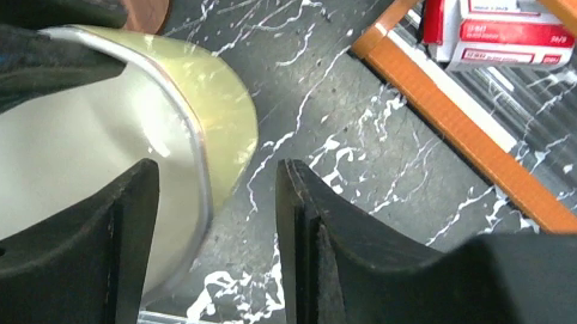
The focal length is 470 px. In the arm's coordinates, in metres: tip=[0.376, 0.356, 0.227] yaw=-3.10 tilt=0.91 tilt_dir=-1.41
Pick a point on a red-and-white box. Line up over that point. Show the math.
Red-and-white box: pixel (485, 23)
Spot straight below the gripper: (217, 167)
Gap right in the image ~ 0.144 m
Gap up in the image ~ 0.079 m
Image right, in the arm's axes = (cos(yaw), sin(yaw)) = (cos(-3.10), sin(-3.10)) = (-0.999, -0.042)
Image up, in the arm's axes = (-sin(yaw), cos(yaw)) = (0.042, -0.999)
Move = gap right * image right + gap up * image up = 0.144 * (-0.999, -0.042) + 0.079 * (0.042, -0.999) = (-0.141, -0.085) m
Goal = tip + move = (0.376, 0.356) + (-0.141, -0.085) = (0.235, 0.271) m
Distance to move = sqrt((-0.141)**2 + (-0.085)**2) = 0.165 m
Lined up to begin with (within 0.02 m)? 0.165 >= 0.02, so no
